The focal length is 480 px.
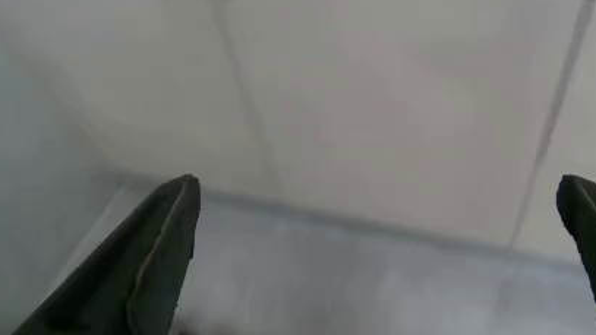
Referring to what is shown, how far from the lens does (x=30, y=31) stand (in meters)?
0.791

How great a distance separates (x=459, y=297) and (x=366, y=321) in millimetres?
157

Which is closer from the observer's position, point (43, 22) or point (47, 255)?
point (43, 22)

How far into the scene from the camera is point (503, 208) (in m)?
0.734

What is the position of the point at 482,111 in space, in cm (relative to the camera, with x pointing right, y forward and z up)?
(23.2, 59.4, 7.0)

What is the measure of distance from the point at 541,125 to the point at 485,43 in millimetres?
141

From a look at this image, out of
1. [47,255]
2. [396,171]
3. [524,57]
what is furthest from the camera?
[47,255]

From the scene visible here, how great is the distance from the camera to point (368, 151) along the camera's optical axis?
74.2cm

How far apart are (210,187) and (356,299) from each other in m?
0.390

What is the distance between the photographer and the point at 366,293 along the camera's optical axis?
0.805 metres

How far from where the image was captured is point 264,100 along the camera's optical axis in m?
0.721

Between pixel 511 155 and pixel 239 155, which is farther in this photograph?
pixel 239 155

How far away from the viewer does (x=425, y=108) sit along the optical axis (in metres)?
0.624

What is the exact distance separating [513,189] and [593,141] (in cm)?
14.8

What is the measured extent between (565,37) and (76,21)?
63.6 centimetres

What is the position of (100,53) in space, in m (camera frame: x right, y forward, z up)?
(-0.290, 0.767, 0.168)

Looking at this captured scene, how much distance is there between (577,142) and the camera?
578 millimetres

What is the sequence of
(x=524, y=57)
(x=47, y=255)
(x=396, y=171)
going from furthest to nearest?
(x=47, y=255), (x=396, y=171), (x=524, y=57)

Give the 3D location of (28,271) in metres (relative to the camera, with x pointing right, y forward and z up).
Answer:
(-0.504, 0.957, -0.198)

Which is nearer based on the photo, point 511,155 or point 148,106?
point 511,155

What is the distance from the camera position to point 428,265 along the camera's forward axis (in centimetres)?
81.2

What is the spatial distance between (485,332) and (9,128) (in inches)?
33.72

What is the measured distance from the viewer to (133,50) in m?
0.735
